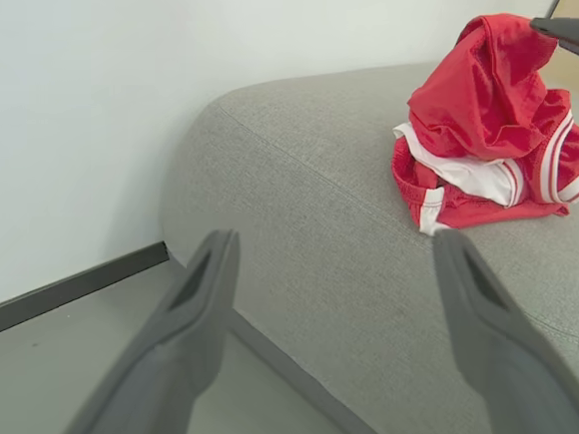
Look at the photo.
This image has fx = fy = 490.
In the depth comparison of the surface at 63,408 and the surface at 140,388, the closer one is the surface at 140,388.
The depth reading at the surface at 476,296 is 8.7 cm.
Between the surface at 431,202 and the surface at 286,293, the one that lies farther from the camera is the surface at 286,293.
